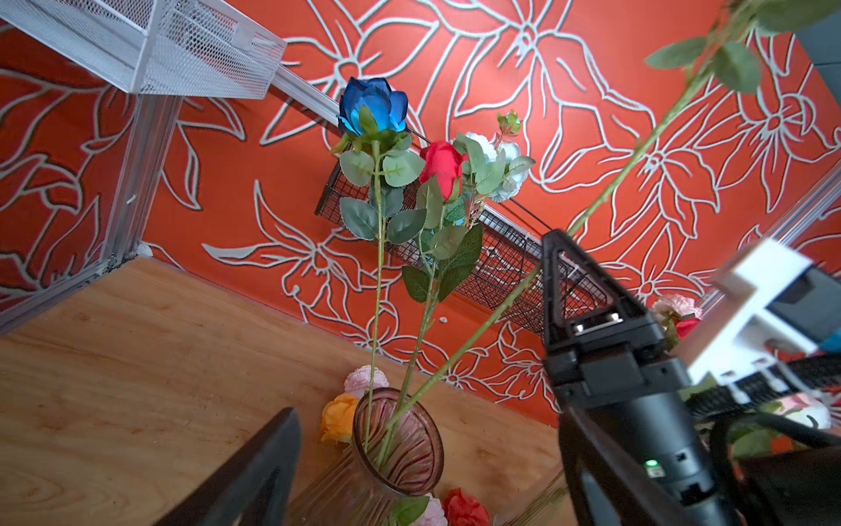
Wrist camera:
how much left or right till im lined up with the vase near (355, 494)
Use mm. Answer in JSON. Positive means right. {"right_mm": -65}
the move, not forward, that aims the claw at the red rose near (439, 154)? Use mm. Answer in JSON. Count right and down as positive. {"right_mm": 16, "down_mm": -37}
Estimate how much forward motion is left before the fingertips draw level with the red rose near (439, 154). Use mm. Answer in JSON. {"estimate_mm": 248}
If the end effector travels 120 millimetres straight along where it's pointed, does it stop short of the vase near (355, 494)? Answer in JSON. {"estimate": false}
